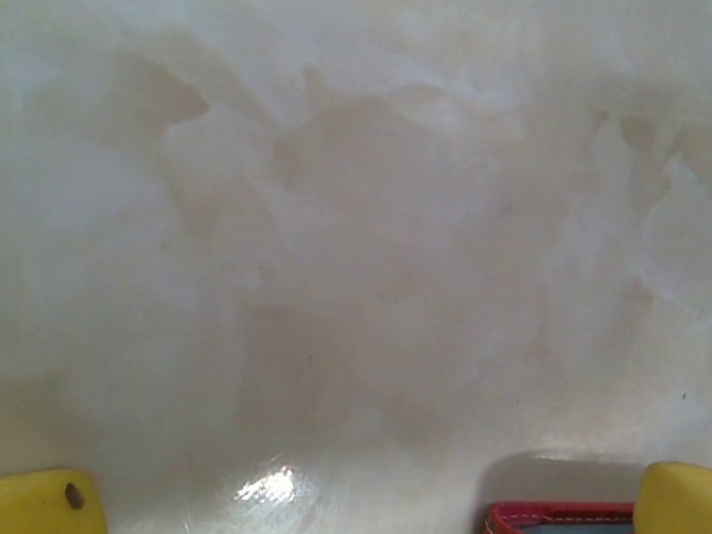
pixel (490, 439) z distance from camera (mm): 110
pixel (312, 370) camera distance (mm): 93
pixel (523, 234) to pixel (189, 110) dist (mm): 62
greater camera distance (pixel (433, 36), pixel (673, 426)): pixel (673, 426)
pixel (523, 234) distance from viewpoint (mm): 105
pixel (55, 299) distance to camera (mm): 76
